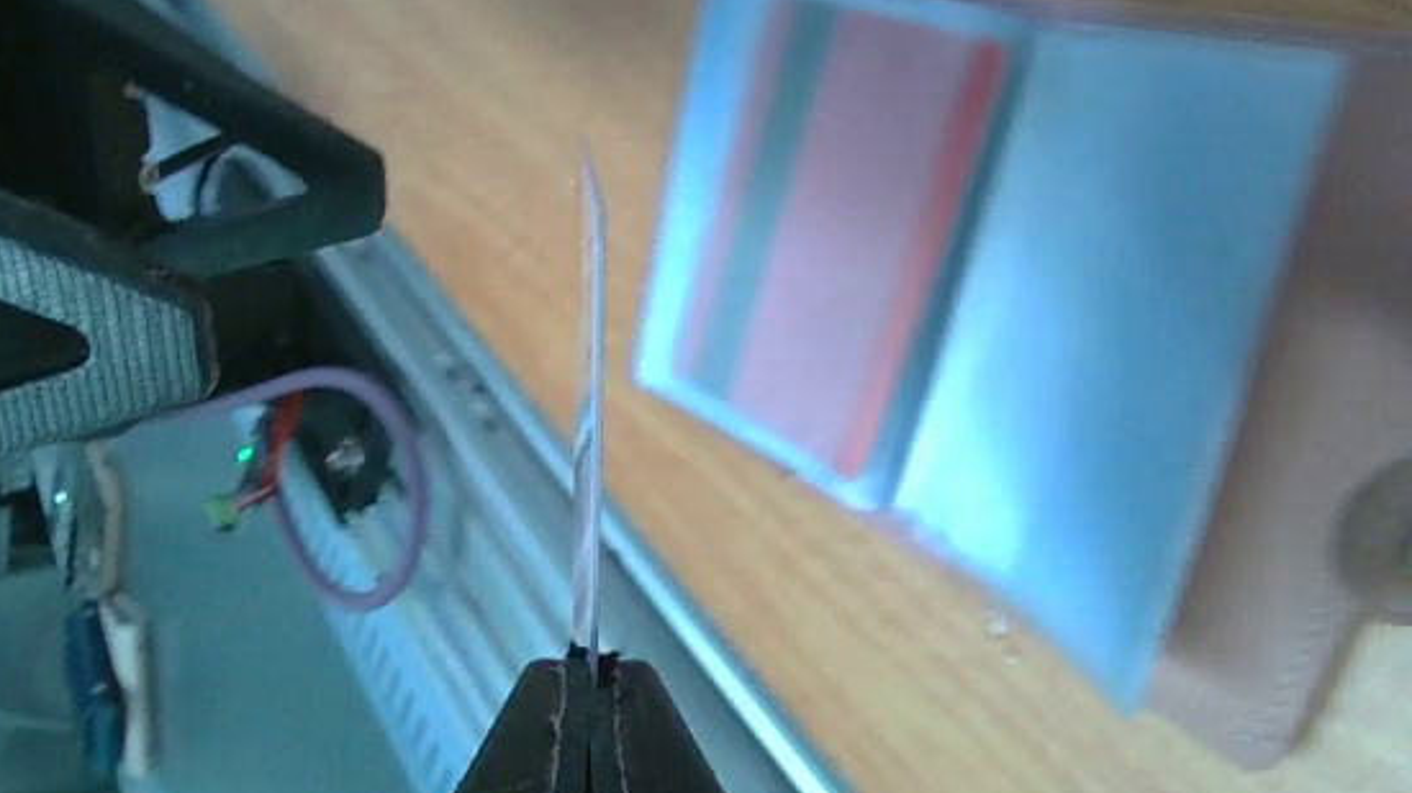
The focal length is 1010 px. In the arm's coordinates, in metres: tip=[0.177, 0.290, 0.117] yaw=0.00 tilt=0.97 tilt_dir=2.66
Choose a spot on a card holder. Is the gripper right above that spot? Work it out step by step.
Card holder: at (1002, 293)
Going straight down, the gripper lands at: (1093, 551)
Offset right in the image ≈ -0.019 m
Offset up in the image ≈ 0.039 m
Image right, in the arm's axes = (cos(yaw), sin(yaw)) = (cos(0.00), sin(0.00)) = (1.000, 0.000)
Image up, in the arm's axes = (-sin(yaw), cos(yaw)) = (0.000, 1.000)
Move = offset right · image right + offset up · image up = -0.019 · (1.000, 0.000) + 0.039 · (0.000, 1.000) = (-0.019, 0.039) m
Target = tip + move = (0.177, 0.290) + (-0.019, 0.039) = (0.158, 0.329) m
Distance to move = √((-0.019)² + 0.039²) = 0.043 m
Lined up (within 0.02 m)? 0.043 ≥ 0.02, so no
